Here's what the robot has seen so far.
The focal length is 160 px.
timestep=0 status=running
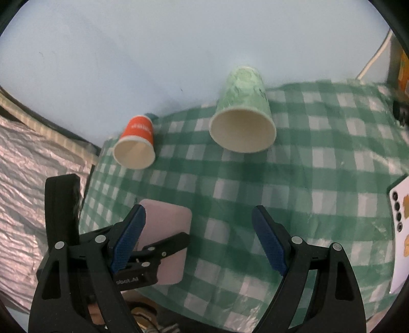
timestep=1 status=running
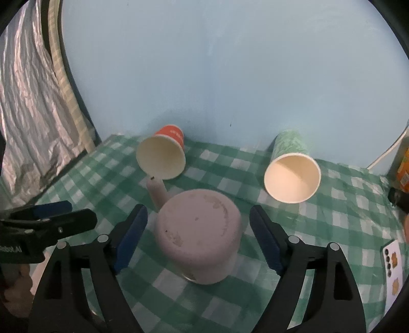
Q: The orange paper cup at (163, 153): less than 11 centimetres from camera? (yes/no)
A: no
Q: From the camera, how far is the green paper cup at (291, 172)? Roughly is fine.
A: approx. 25 centimetres
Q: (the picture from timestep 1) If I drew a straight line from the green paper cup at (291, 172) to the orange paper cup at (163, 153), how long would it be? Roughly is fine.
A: approx. 23 centimetres
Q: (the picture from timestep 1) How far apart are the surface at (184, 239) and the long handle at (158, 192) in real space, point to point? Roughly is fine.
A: approx. 7 centimetres
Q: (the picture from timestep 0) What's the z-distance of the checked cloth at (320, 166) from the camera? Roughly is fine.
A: approx. 16 centimetres
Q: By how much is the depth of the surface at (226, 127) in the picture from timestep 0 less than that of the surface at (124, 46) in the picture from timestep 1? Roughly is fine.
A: 7 centimetres
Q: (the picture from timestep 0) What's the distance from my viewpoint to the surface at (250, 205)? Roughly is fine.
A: approx. 19 centimetres
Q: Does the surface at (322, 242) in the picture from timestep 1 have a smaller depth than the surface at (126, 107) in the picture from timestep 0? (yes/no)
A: yes
